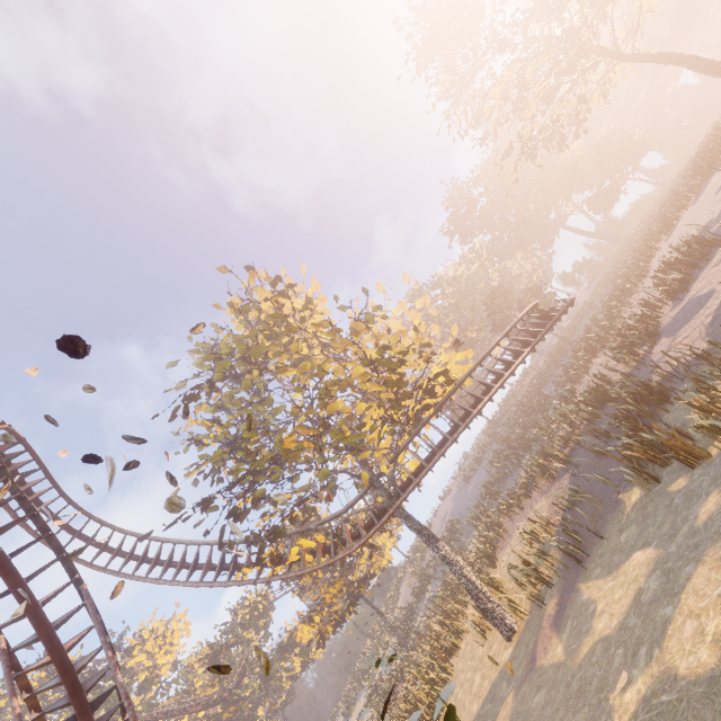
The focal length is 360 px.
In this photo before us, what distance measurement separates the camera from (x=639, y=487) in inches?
451

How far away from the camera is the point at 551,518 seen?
663 inches

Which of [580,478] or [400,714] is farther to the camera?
[400,714]

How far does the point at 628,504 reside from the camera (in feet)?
37.8

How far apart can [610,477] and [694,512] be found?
588 centimetres

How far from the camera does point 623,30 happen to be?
29516mm

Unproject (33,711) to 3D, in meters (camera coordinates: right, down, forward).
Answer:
(-10.31, 11.05, 11.35)

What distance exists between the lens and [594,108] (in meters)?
64.9

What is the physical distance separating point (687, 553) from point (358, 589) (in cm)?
2800

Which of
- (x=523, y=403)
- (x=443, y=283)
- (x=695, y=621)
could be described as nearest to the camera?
(x=695, y=621)

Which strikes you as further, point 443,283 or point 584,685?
point 443,283

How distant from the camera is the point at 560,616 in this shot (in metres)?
11.3

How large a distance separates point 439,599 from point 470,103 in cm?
4379

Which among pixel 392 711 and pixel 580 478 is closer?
pixel 580 478

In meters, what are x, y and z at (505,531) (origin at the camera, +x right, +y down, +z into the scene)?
(9.46, 11.15, 23.55)

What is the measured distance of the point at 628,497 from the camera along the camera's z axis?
38.5ft

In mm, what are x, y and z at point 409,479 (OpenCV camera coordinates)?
(2491, 6043, 18328)

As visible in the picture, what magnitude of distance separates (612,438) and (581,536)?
450cm

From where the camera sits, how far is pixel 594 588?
1035 centimetres

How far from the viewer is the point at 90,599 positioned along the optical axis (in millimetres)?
11758

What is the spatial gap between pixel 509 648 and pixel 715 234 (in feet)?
62.8

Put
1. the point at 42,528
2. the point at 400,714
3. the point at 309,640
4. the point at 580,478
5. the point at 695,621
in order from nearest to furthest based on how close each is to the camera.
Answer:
the point at 695,621 → the point at 42,528 → the point at 580,478 → the point at 400,714 → the point at 309,640

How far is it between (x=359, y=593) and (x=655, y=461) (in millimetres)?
30008
